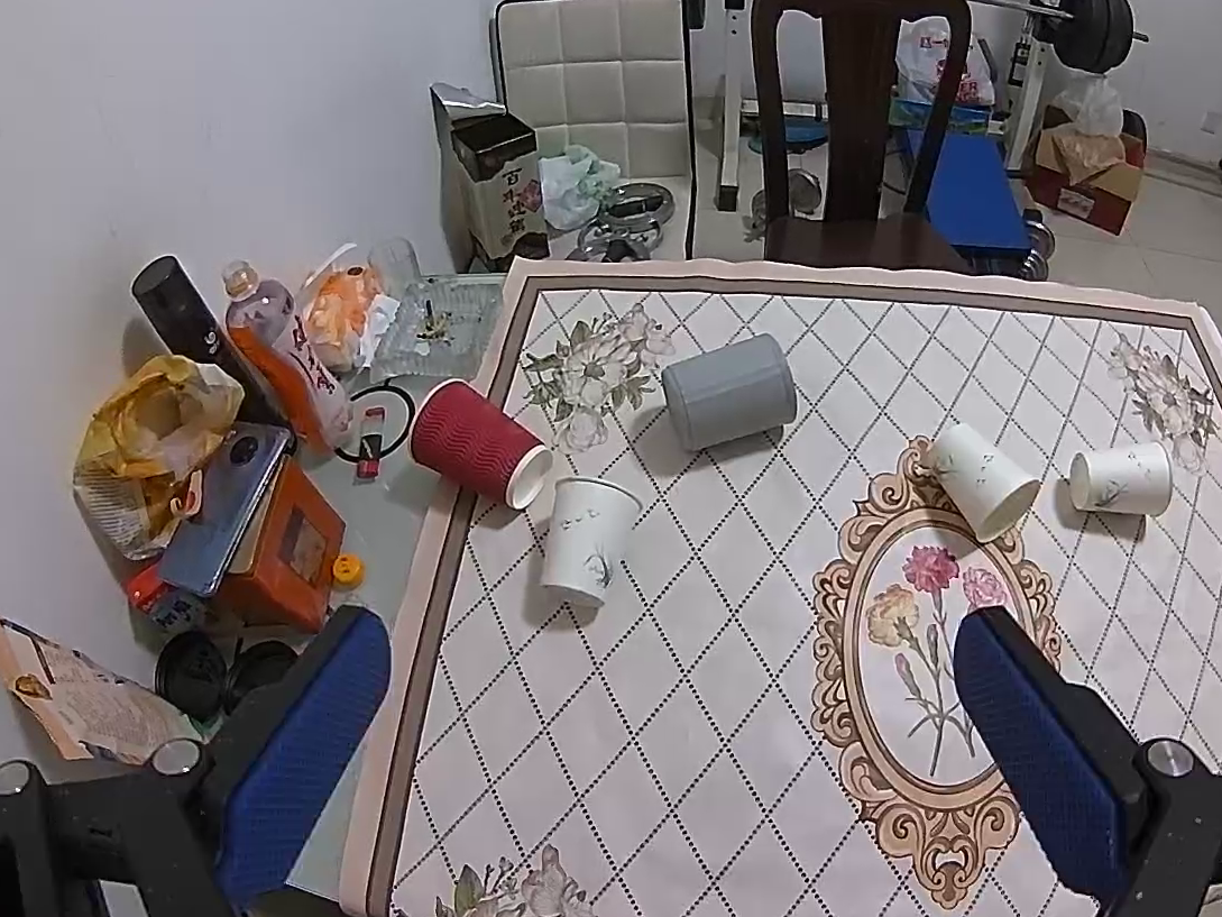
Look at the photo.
If x runs from the photo's left edge rightward, is the red ribbed cup at (466, 434)'s x minus the grey cup at (740, 390)'s x positive?

No.

Which direction would be a mistaken instruction for sliding from the white paper cup at (976, 476) over to the grey cup at (740, 390) in this image, right or left?

Right.

Cutting the photo along a vertical line between the white paper cup at (976, 476) and the red ribbed cup at (466, 434), which half, right or left, would the white paper cup at (976, 476) end up in?

Right.

